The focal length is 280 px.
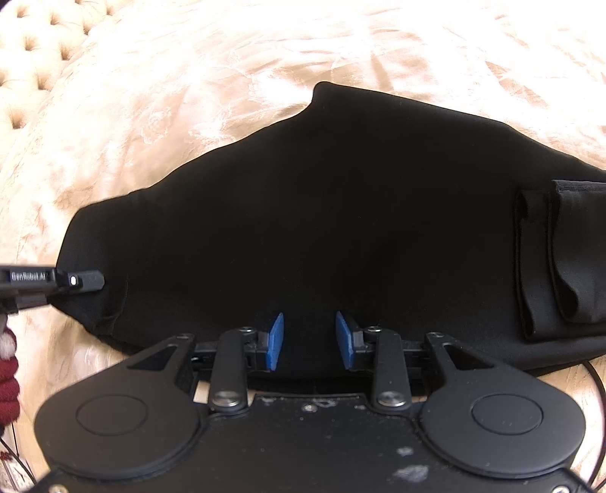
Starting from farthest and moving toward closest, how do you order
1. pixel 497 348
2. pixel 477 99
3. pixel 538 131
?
pixel 477 99, pixel 538 131, pixel 497 348

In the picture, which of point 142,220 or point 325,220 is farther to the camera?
point 142,220

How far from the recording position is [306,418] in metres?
0.051

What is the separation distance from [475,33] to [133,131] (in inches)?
17.47

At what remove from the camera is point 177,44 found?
386 mm

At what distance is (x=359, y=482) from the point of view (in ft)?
0.111

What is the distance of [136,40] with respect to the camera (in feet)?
1.500

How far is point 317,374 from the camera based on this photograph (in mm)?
136

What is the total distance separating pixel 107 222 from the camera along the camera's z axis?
226 mm

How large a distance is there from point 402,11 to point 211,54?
0.261 meters

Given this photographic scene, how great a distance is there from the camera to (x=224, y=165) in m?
0.210

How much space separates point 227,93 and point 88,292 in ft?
0.806

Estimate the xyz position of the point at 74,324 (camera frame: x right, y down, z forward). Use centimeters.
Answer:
(-25.5, 8.4, 21.6)

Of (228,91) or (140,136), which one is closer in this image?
(228,91)

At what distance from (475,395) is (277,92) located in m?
0.269

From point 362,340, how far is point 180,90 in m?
0.363

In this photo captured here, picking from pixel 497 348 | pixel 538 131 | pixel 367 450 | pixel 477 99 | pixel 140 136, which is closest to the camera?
pixel 367 450

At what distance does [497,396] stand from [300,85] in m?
0.268

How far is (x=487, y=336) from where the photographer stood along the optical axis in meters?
0.132

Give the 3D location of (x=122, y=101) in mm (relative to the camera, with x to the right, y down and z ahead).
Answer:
(-325, -249, 358)

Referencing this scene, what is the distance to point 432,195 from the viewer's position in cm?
16.2

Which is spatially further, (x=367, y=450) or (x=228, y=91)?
(x=228, y=91)

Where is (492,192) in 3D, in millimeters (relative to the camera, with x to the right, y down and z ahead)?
(117, -34, 152)
